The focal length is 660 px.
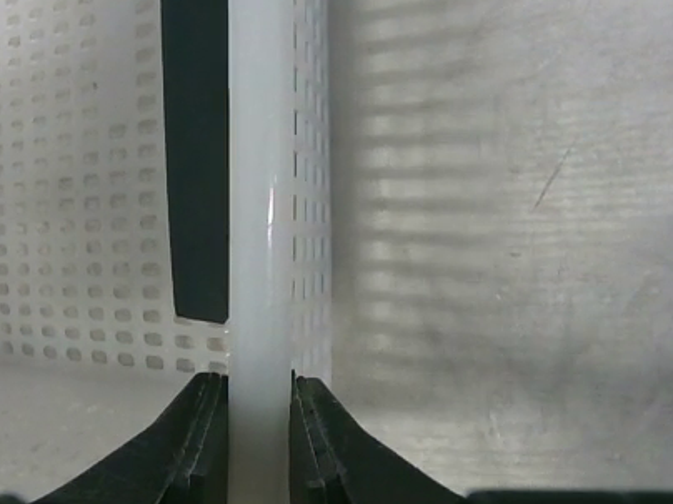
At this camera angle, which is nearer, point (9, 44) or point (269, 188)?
point (269, 188)

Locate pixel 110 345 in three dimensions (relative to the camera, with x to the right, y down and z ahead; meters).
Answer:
(-0.101, 0.041, 0.282)

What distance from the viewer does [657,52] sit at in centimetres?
19.4

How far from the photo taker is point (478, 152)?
21.4 centimetres

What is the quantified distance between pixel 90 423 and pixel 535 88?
0.23 meters

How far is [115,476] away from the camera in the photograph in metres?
0.08

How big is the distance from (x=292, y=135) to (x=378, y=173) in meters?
0.10

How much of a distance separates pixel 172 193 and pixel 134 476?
6.23 inches

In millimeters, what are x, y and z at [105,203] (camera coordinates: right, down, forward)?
(-101, -21, 280)

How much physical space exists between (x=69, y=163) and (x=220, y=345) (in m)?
0.12

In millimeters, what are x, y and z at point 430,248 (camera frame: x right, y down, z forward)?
(30, -1, 220)

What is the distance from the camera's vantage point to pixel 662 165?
19.4 centimetres

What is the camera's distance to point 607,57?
0.654 feet

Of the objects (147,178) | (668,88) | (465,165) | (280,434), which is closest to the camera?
(280,434)

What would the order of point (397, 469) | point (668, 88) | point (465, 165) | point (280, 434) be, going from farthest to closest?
point (465, 165) → point (668, 88) → point (280, 434) → point (397, 469)

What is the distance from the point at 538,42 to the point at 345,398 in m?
0.13

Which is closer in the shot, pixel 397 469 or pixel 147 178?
pixel 397 469

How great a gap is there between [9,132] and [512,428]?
0.26 meters

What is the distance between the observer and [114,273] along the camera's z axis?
0.919 feet

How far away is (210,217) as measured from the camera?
0.22 m

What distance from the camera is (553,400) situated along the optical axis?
0.20m

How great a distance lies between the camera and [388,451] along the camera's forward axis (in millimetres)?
94

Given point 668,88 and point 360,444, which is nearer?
point 360,444
